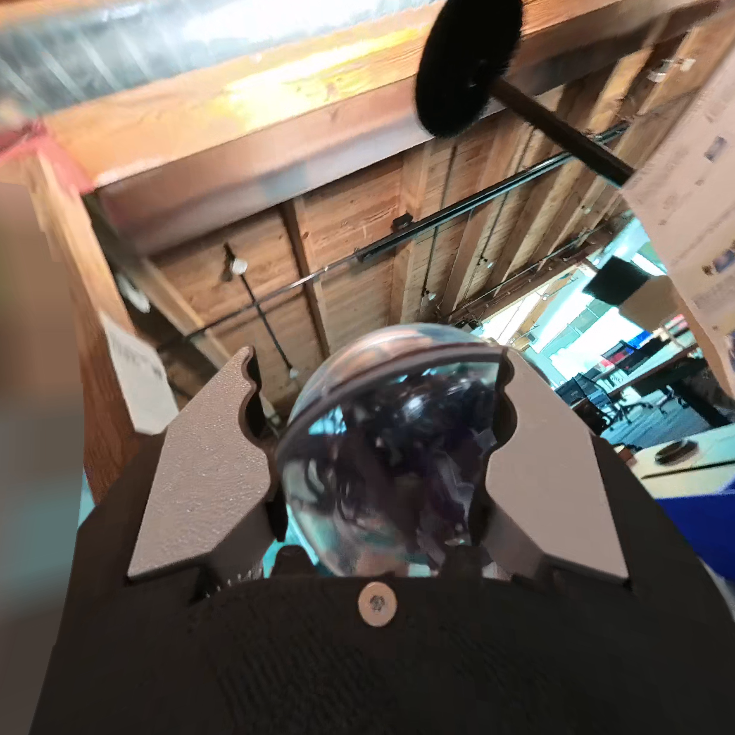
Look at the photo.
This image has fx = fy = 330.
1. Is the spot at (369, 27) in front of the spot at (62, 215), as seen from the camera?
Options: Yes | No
No
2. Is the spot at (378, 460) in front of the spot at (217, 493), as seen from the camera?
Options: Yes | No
No
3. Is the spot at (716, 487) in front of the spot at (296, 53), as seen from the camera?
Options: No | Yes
Yes
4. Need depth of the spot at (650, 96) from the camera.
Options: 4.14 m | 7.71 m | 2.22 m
4.14 m
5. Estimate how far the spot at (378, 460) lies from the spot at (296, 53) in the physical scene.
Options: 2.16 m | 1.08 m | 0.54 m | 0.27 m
2.16 m
